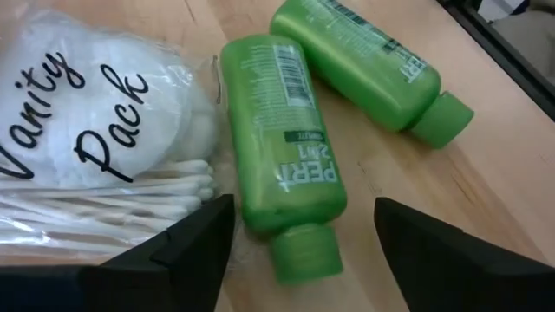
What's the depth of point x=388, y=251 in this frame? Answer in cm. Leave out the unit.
9.6

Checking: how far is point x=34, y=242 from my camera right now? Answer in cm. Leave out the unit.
8.3

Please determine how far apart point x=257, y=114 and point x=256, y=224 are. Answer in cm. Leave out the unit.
3.8

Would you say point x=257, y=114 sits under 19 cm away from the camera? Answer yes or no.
yes

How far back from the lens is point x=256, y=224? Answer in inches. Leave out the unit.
3.5

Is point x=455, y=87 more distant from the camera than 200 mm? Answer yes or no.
no

